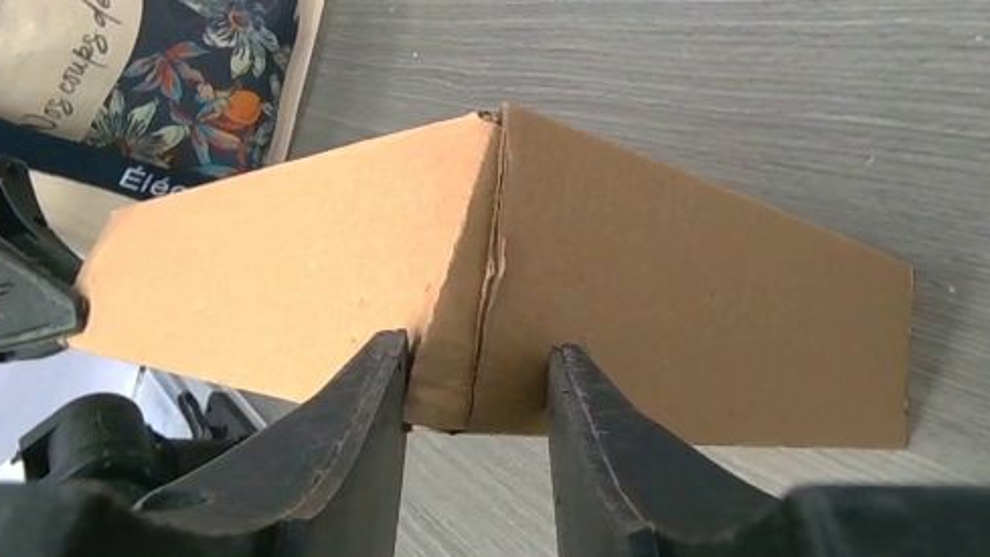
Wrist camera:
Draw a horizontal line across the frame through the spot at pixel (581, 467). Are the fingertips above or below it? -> Above.
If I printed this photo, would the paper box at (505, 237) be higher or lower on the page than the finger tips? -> Higher.
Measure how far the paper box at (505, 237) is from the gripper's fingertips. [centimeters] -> 2.3 cm.
